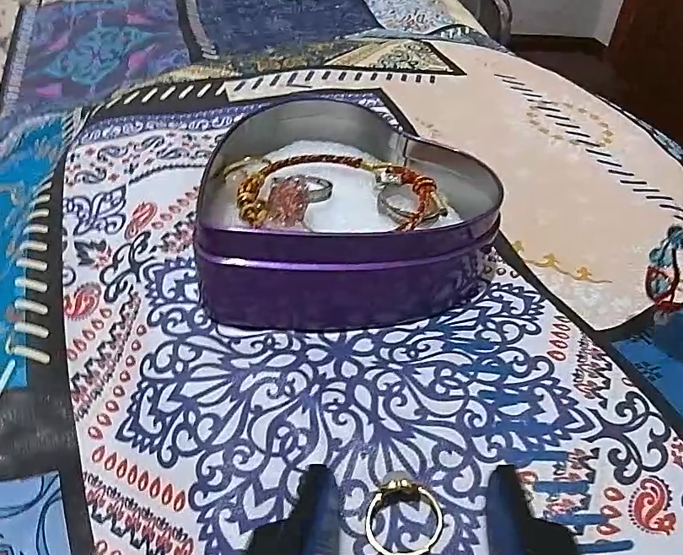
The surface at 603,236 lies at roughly 20.4 cm from the camera.
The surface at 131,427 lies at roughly 13.7 cm from the camera.
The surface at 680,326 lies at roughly 15.6 cm from the camera.
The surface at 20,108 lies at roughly 39.0 cm from the camera.
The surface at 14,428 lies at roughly 13.2 cm from the camera.
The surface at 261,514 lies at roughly 11.2 cm from the camera.
